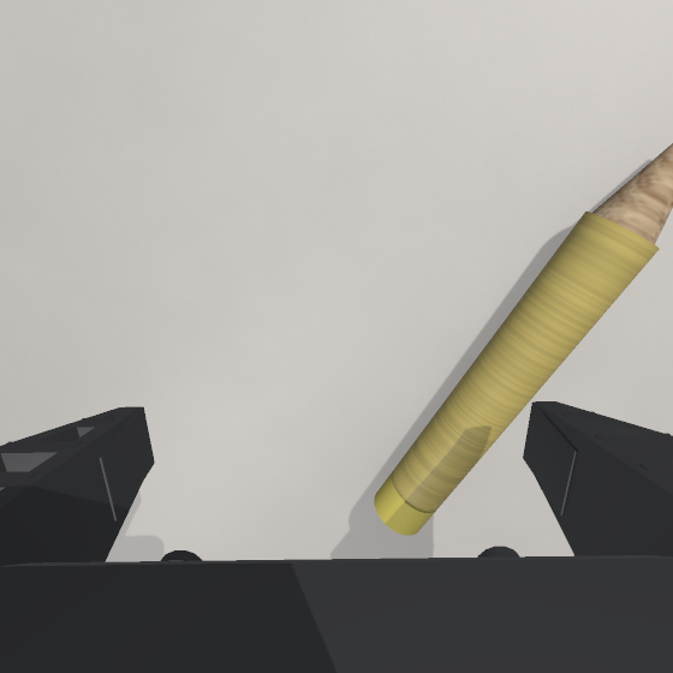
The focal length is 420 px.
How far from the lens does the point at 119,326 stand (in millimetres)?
148

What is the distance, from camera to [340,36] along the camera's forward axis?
0.105m

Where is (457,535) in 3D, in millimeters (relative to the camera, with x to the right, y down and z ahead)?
(44, 73, 154)

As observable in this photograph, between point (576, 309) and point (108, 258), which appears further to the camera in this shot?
point (108, 258)

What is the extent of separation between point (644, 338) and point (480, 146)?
0.070m

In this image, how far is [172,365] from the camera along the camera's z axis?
0.150m

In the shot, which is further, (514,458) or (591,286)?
(514,458)

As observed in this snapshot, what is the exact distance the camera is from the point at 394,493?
0.438ft

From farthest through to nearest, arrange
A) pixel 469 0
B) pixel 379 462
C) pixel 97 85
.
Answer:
pixel 379 462 > pixel 97 85 > pixel 469 0

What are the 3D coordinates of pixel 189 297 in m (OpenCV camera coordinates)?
(-0.048, -0.013, 0.139)

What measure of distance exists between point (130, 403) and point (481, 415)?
12.6cm

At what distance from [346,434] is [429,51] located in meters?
0.114

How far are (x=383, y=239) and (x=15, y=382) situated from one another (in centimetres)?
15.5

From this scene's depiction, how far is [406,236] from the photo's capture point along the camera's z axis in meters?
0.119

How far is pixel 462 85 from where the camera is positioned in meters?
0.104

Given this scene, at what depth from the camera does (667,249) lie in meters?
0.108

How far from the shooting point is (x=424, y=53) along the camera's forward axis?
0.103 meters
